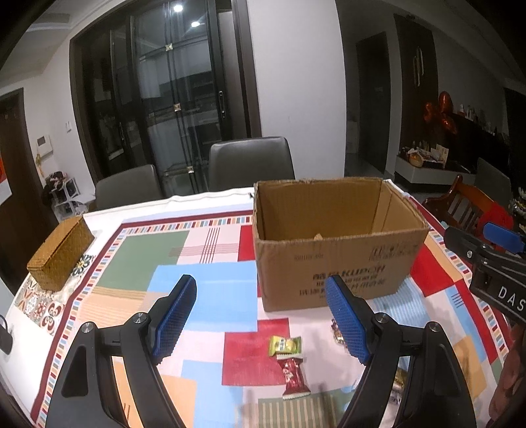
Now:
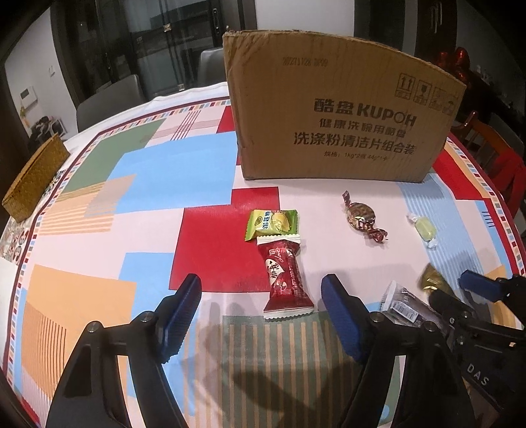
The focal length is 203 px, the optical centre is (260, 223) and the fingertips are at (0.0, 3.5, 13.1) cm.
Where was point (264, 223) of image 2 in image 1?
[280, 346]
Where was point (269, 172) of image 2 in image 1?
[282, 308]
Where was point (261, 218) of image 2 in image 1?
[278, 343]
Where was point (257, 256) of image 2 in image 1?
[277, 366]
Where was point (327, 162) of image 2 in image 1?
[321, 300]
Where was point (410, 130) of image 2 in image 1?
[381, 273]
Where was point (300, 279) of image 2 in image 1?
[303, 377]
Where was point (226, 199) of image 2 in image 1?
[253, 327]
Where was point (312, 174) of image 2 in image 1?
[312, 306]
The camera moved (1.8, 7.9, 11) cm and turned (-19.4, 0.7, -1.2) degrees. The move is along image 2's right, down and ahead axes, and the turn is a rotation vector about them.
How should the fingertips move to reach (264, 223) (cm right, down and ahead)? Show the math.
In image 1: (280, 346)
Lens distortion: too large to triangulate
Estimated depth ≈ 16.9 cm
Right of the camera = (x - centre x) * depth / focal length = (264 - 260) * 16.9 / 203 = 0.3 cm
Down from the camera = (y - centre y) * depth / focal length = (223 - 223) * 16.9 / 203 = 0.0 cm
From the fingertips = (right, down, depth) - fingertips = (0.3, 0.0, 16.9) - (0.0, 3.5, 13.1) = (0.3, -3.5, 3.8) cm
Between the fingers? no
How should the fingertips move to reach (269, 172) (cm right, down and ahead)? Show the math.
In image 1: (282, 308)
Lens distortion: too large to triangulate
Estimated depth ≈ 20.4 cm
Right of the camera ≈ 0.9 cm
Down from the camera ≈ -5.3 cm
From the fingertips = (right, down, depth) - fingertips = (0.9, -5.3, 20.4) - (0.0, 3.5, 13.1) = (0.9, -8.8, 7.3) cm
Between the fingers? no
